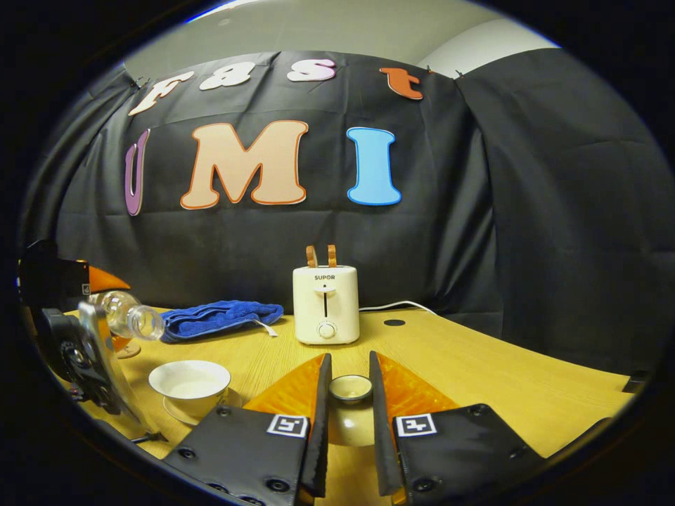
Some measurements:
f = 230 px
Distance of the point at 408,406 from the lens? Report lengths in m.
Approximately 0.074 m.

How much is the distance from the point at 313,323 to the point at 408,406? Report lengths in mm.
About 379 mm.

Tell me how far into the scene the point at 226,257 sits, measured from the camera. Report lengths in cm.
Roughly 63.1 cm from the viewpoint.

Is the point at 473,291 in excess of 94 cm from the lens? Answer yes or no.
No

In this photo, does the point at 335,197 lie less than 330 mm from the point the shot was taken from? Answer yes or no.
No

